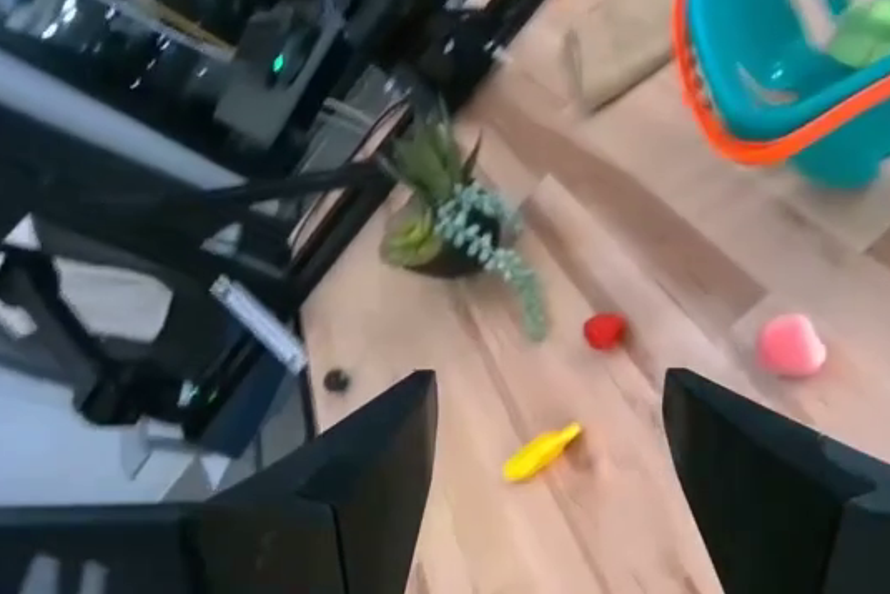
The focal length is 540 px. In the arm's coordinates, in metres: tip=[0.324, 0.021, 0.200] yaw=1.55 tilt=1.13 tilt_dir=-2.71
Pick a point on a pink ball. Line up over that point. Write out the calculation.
Pink ball: at (792, 353)
Spot straight below the gripper: (853, 535)
Gap right in the image ≈ 0.005 m, ignoring height (the point only appears left of the landing spot because of the viewpoint)
Gap up in the image ≈ 0.078 m
Image right, in the arm's axes = (cos(yaw), sin(yaw)) = (cos(1.55), sin(1.55)) = (0.021, 1.000)
Image up, in the arm's axes = (-sin(yaw), cos(yaw)) = (-1.000, 0.021)
Move = gap right × image right + gap up × image up = 0.005 × (0.021, 1.000) + 0.078 × (-1.000, 0.021) = (-0.078, 0.007) m
Goal = tip + move = (0.324, 0.021) + (-0.078, 0.007) = (0.246, 0.028) m
Distance to move = √((-0.078)² + 0.007²) = 0.078 m
Already lined up (within 0.02 m)? 0.078 ≥ 0.02, so no
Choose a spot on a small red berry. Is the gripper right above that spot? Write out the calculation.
Small red berry: at (604, 328)
Spot straight below the gripper: (853, 535)
Gap right in the image ≈ -0.098 m
Gap up in the image ≈ 0.134 m
Image right, in the arm's axes = (cos(yaw), sin(yaw)) = (cos(1.55), sin(1.55)) = (0.021, 1.000)
Image up, in the arm's axes = (-sin(yaw), cos(yaw)) = (-1.000, 0.021)
Move = gap right × image right + gap up × image up = -0.098 × (0.021, 1.000) + 0.134 × (-1.000, 0.021) = (-0.136, -0.095) m
Goal = tip + move = (0.324, 0.021) + (-0.136, -0.095) = (0.188, -0.074) m
Distance to move = √((-0.136)² + (-0.095)²) = 0.166 m
Lined up (within 0.02 m)? 0.166 ≥ 0.02, so no
